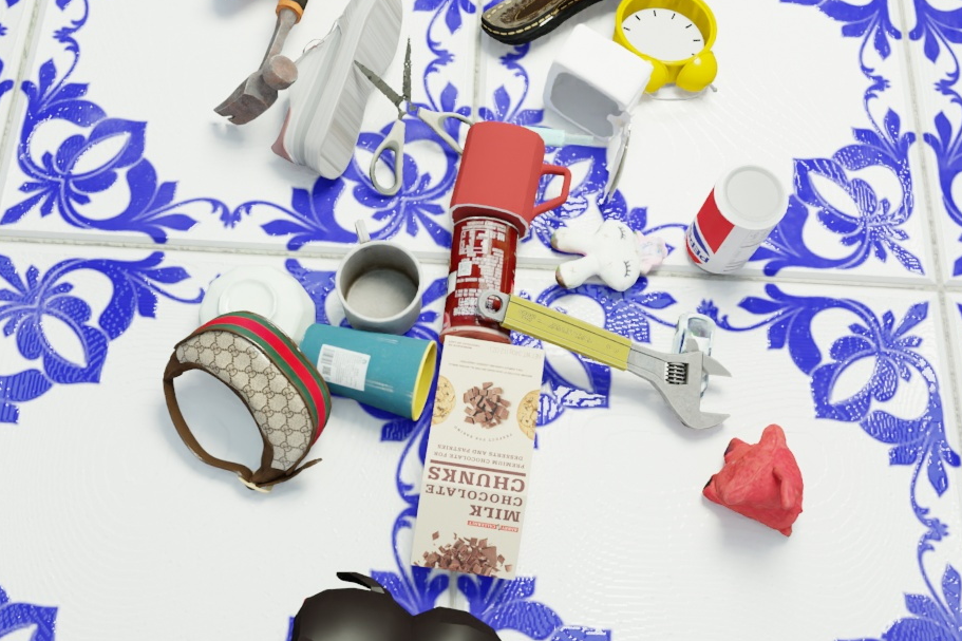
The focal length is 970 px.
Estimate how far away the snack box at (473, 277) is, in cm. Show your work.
Endpoints: (486, 216), (476, 339)
Real span ~ 12.2 cm
Span in pixels = sqrt((486 - 476)**2 + (339 - 216)**2) = 123 px
Depth = focal length * real span / span in pixels = 970 * 12.2 / 123 = 96.2 cm
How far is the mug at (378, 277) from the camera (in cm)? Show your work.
Endpoints: (362, 220), (362, 330)
Real span ~ 10.9 cm
Span in pixels = 330 - 220 = 110 px
Depth = focal length * real span / span in pixels = 970 * 10.9 / 110 = 96.1 cm
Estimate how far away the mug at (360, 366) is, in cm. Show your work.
Endpoints: (299, 344), (432, 383)
Real span ~ 13.3 cm
Span in pixels = sqrt((432 - 299)**2 + (383 - 344)**2) = 139 px
Depth = focal length * real span / span in pixels = 970 * 13.3 / 139 = 92.8 cm
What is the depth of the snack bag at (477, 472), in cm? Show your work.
Endpoints: (497, 342), (460, 573)
Real span ~ 21.8 cm
Span in pixels = sqrt((497 - 460)**2 + (573 - 342)**2) = 234 px
Depth = focal length * real span / span in pixels = 970 * 21.8 / 234 = 90.4 cm
